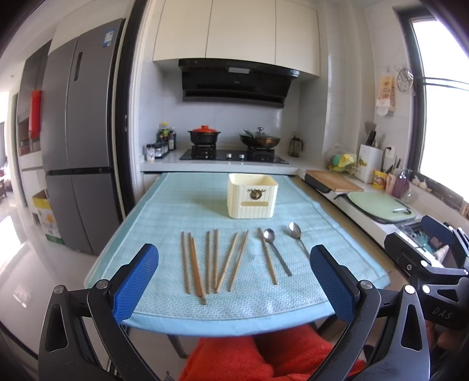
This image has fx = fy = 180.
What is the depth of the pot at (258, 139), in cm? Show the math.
Actual size ≈ 29.8 cm
Edges: (239, 135), (279, 140)
Size in the image = sqrt((279 - 239)^2 + (140 - 135)^2) = 40 px
Depth = focal length * actual size / size in the image = 180 * 29.8 / 40 = 134.1 cm
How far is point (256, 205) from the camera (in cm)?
61.0
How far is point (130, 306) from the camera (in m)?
0.067
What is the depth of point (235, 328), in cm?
26.9
